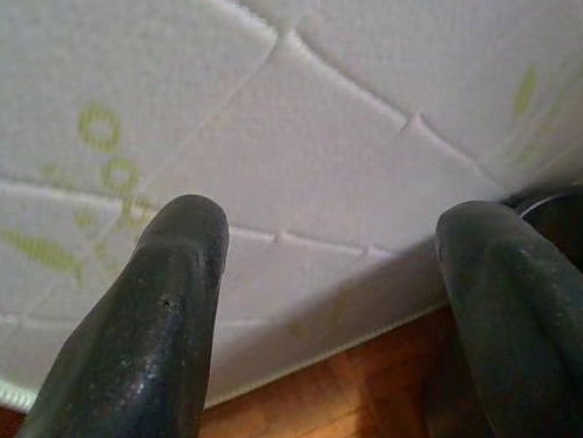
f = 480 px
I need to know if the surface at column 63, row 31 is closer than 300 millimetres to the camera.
yep

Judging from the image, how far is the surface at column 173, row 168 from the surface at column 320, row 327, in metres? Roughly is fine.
around 0.36 metres

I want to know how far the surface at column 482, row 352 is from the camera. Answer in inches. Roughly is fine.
around 3 inches

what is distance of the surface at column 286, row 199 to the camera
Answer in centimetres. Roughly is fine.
around 26 centimetres

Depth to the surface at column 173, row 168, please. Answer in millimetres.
around 206 millimetres

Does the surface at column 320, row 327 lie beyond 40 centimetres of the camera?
yep

